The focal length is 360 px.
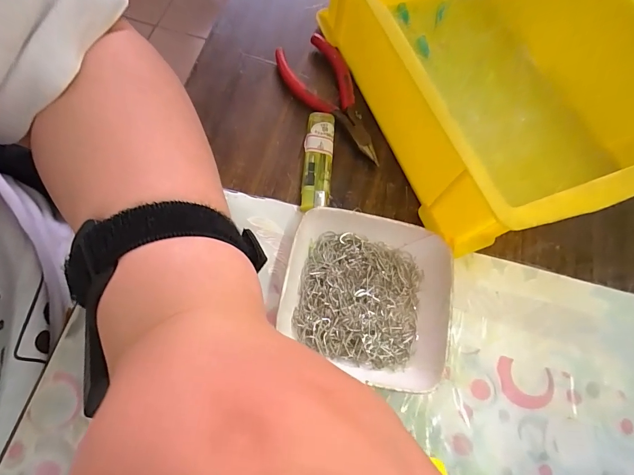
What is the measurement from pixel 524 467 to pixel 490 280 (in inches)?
4.21

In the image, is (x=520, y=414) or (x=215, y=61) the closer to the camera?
(x=520, y=414)

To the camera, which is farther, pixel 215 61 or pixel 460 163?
pixel 215 61

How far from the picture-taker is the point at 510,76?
1.023 feet

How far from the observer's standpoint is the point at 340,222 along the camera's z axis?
0.23 metres

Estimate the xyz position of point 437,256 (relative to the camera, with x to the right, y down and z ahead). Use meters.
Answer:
(0.074, 0.012, 0.233)

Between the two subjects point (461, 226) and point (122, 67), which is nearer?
point (122, 67)

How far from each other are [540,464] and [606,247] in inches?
6.07

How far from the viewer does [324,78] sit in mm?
296

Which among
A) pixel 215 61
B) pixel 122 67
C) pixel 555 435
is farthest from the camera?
pixel 215 61

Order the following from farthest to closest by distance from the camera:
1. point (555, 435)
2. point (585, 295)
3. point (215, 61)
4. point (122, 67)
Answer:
point (215, 61)
point (585, 295)
point (555, 435)
point (122, 67)

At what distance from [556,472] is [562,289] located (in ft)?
0.36

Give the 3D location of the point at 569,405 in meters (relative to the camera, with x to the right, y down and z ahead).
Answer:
(0.150, 0.101, 0.230)

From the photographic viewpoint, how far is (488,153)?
0.914 feet

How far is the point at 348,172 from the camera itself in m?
0.27

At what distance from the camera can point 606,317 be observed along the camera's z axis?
0.25m

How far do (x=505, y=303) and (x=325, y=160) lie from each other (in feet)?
0.50

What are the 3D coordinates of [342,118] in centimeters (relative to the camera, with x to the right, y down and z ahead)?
(1.8, -8.9, 27.1)

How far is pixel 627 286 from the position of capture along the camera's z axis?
262 millimetres

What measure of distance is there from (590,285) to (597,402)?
2.93 inches

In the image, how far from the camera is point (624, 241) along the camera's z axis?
27.5 cm

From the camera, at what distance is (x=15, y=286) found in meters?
0.22
